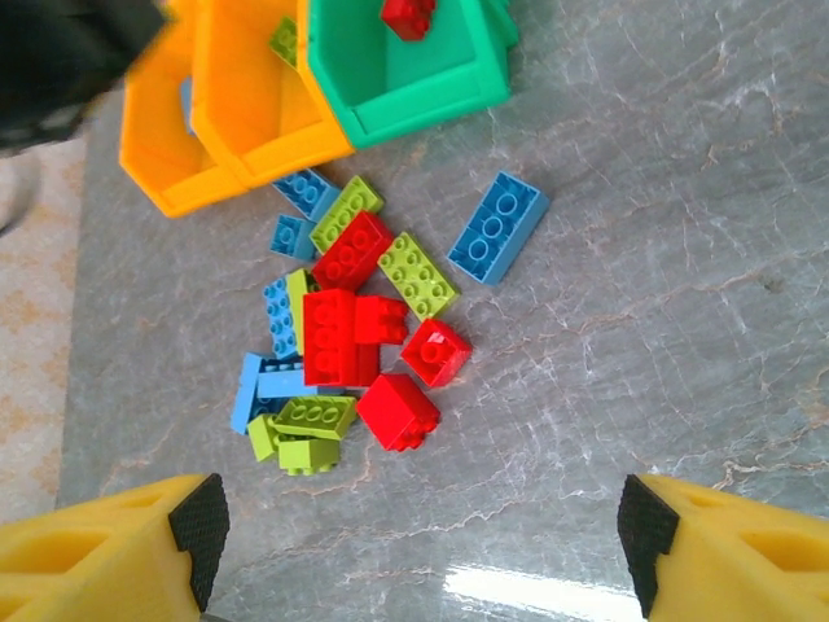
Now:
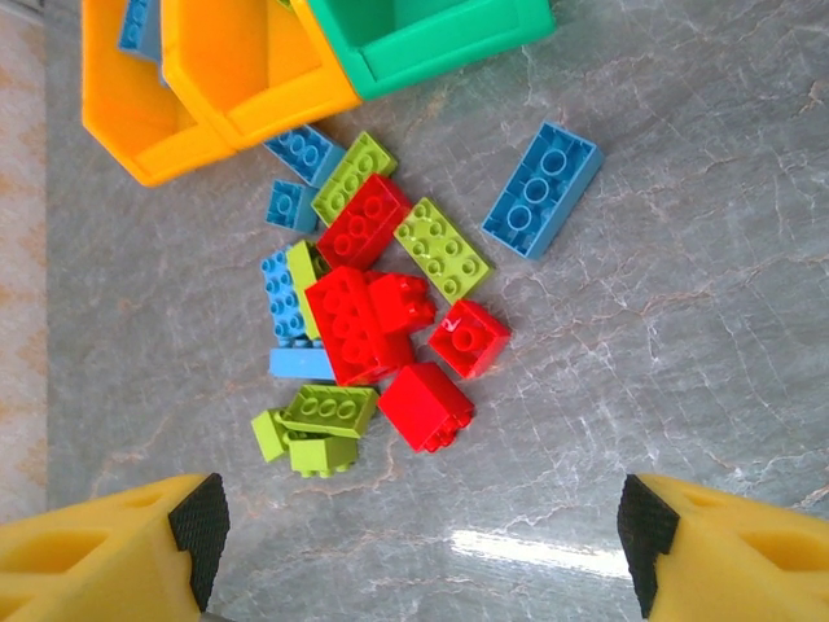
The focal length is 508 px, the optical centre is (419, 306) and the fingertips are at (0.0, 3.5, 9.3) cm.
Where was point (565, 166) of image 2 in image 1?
[516, 207]
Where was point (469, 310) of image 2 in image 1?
[436, 327]
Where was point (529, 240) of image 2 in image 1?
[486, 268]
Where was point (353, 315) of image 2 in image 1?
[337, 330]
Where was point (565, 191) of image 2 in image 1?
[515, 227]
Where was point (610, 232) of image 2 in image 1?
[555, 263]
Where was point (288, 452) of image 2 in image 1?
[277, 453]
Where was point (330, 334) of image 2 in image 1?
[316, 344]
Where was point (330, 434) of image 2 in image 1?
[315, 436]
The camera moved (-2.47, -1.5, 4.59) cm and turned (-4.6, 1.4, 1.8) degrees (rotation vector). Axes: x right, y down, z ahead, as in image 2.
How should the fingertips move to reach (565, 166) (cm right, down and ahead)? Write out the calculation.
In image 1: (516, 207)
Lens distortion: small
Corrected for the turn = (516, 207) rotated by (4.6, -1.4, -1.8) degrees = (501, 162)
Disparity in x = 501 - 565 = -64 px
Pixels from centre = 501 - 419 = 82 px
Depth = (focal length · move right - pixels from centre · move ahead) / disparity = (508 · (-2.47) - 82 · 4.59) / (-64) = (-1254.76 - 376.38) / (-64) = -1631.14 / (-64) = 25.5 cm
Right of the camera = (x - centre x) · depth / focal length = (565 - 419) · 25.5 / 508 = 7.3 cm
Down from the camera = (y - centre y) · depth / focal length = (166 - 306) · 25.5 / 508 = -7.0 cm
From the fingertips = (right, down, depth) - fingertips = (7.3, -7.0, 25.5) - (0.0, 3.5, 9.3) = (7.3, -10.5, 16.2) cm
Between the fingers? no
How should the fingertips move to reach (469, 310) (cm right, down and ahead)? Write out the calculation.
In image 1: (436, 327)
Lens distortion: small
Corrected for the turn = (436, 327) rotated by (4.6, -1.4, -1.8) degrees = (424, 286)
Disparity in x = 424 - 469 = -45 px
Pixels from centre = 424 - 419 = 5 px
Depth = (focal length · move right - pixels from centre · move ahead) / disparity = (508 · (-2.47) - 5 · 4.59) / (-45) = (-1254.76 - 22.95) / (-45) = -1277.71 / (-45) = 28.4 cm
Right of the camera = (x - centre x) · depth / focal length = (469 - 419) · 28.4 / 508 = 2.8 cm
Down from the camera = (y - centre y) · depth / focal length = (310 - 306) · 28.4 / 508 = 0.2 cm
From the fingertips = (right, down, depth) - fingertips = (2.8, 0.2, 28.4) - (0.0, 3.5, 9.3) = (2.8, -3.3, 19.1) cm
Between the fingers? no
